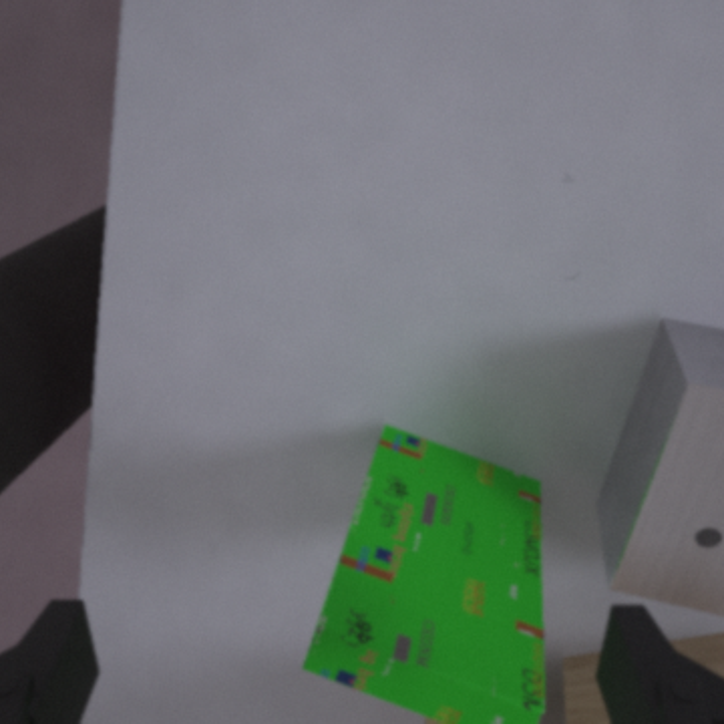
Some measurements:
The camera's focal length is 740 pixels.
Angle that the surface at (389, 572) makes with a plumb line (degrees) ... 0
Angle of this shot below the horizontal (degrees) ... 61
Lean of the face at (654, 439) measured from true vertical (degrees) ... 1
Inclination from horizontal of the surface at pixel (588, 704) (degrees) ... 90
